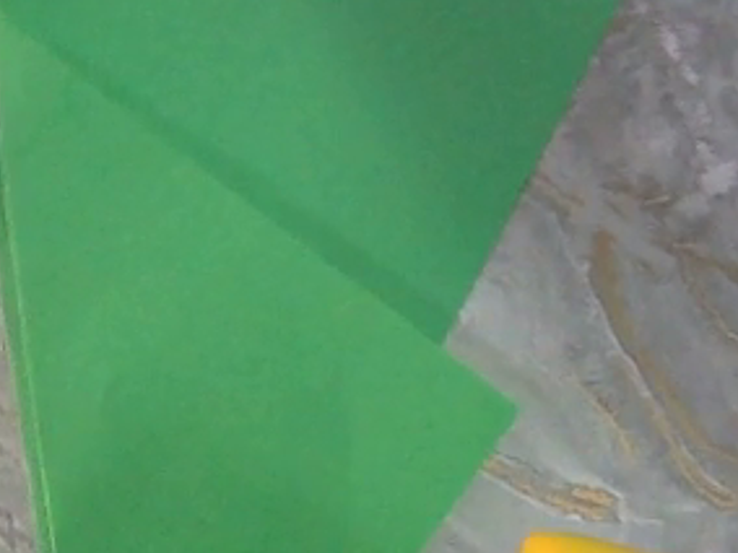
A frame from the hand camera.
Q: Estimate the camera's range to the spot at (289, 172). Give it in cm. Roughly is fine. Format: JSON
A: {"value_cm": 17}
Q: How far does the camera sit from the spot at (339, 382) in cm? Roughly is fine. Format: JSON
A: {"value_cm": 15}
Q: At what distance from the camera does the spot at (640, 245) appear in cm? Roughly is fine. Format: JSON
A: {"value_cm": 20}
